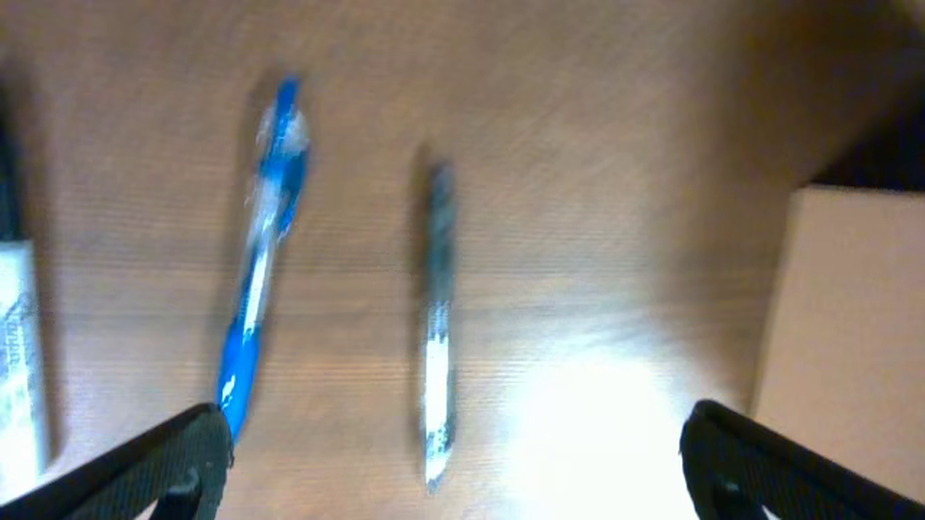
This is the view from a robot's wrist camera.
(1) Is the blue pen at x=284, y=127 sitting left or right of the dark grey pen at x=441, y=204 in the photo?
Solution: Left.
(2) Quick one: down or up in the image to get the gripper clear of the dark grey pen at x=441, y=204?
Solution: Down.
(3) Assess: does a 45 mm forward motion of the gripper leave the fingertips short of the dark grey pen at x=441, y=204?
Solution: Yes.
